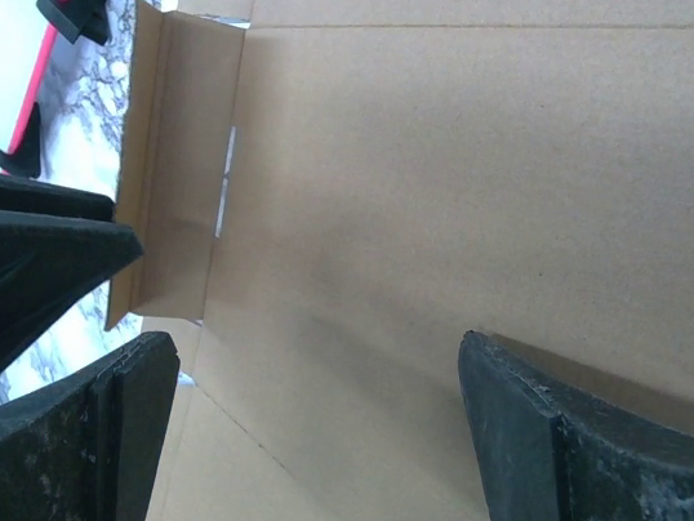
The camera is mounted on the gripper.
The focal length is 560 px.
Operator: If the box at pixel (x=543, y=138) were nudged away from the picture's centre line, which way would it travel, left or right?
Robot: Right.
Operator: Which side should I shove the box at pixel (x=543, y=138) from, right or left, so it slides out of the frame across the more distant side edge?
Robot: Right.
